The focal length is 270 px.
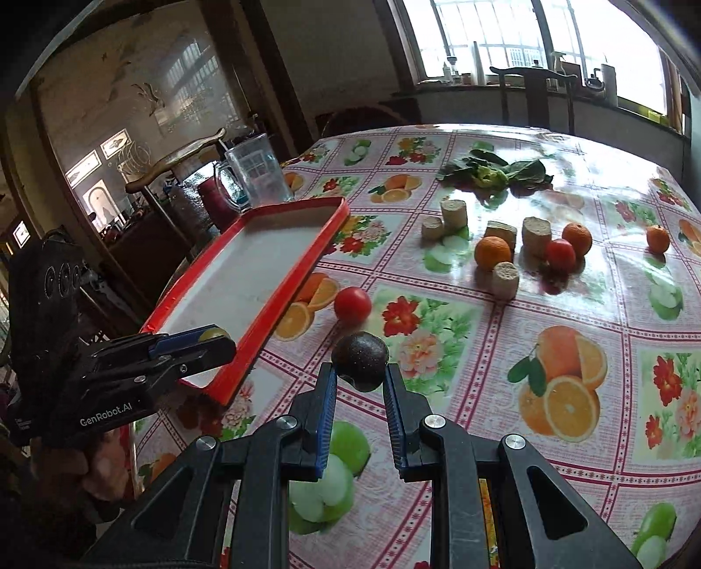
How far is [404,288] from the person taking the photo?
0.24m

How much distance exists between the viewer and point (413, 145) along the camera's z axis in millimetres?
443

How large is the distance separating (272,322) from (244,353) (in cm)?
4.2

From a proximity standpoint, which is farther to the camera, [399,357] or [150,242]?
[150,242]

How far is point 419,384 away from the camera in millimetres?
177

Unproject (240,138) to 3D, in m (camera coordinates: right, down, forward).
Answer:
(-0.681, -0.941, 1.248)

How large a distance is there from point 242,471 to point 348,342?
7.2 centimetres

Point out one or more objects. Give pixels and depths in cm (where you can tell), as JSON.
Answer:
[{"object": "lone orange", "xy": [657, 239]}, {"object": "dark round fruit", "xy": [360, 359], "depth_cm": 11.4}]

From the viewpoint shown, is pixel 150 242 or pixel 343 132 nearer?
pixel 150 242

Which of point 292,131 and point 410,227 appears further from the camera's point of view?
point 292,131

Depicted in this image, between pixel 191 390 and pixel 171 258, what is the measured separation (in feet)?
3.74

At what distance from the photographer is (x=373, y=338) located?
0.406ft

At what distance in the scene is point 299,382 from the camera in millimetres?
204

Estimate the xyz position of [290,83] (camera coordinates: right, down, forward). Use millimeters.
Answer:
(-457, -1471, 1340)

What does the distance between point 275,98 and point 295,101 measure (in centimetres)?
14.9

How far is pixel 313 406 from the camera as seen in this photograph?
8.8cm

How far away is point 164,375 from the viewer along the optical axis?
114 mm

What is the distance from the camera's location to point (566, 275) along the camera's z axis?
19.7 cm
